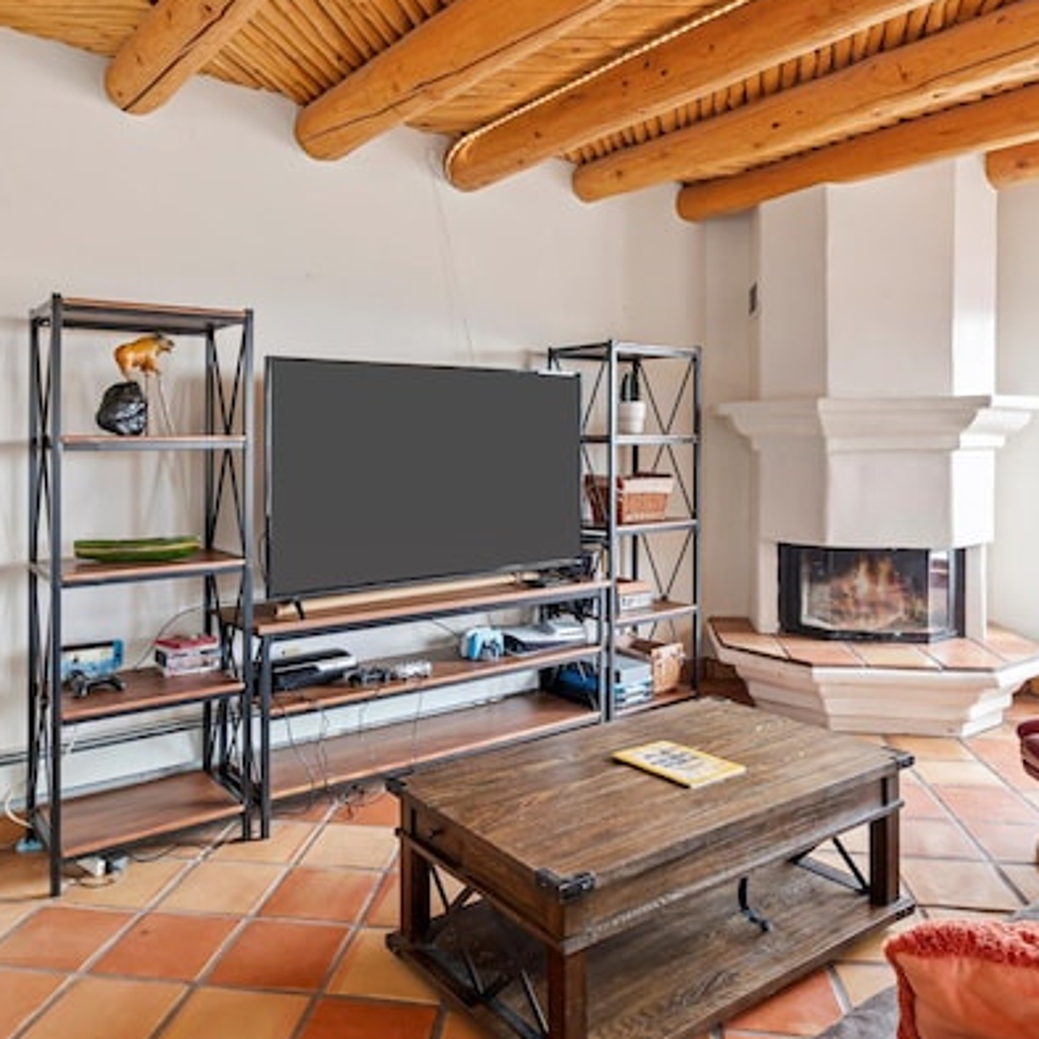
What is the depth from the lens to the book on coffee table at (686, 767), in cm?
214.8
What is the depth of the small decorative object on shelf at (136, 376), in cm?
260.4
